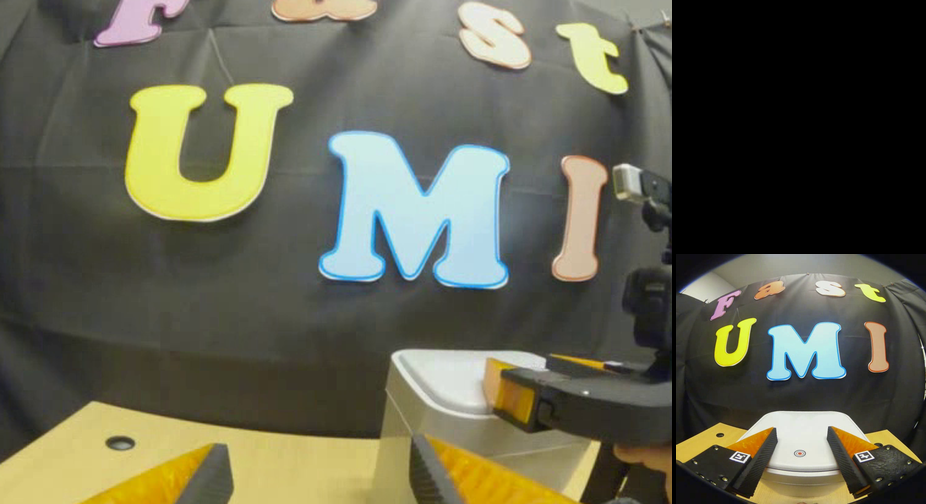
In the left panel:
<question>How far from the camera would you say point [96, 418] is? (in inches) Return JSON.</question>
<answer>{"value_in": 26.6}</answer>
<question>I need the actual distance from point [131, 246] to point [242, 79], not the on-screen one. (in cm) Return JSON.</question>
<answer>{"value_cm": 47.5}</answer>
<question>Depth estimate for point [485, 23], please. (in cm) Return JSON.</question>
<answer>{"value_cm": 82.4}</answer>
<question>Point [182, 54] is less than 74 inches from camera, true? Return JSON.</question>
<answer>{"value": true}</answer>
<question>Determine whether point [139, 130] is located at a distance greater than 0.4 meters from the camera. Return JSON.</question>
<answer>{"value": true}</answer>
